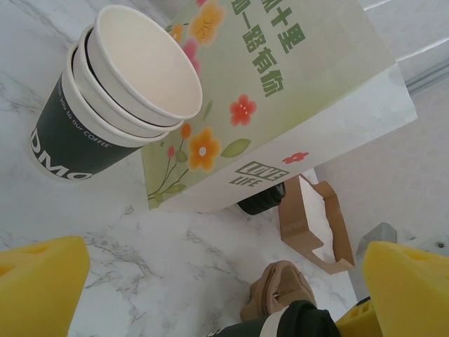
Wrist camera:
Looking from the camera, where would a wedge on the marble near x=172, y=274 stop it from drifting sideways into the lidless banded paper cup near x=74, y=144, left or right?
left

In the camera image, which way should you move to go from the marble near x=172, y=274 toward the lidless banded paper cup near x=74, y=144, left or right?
left

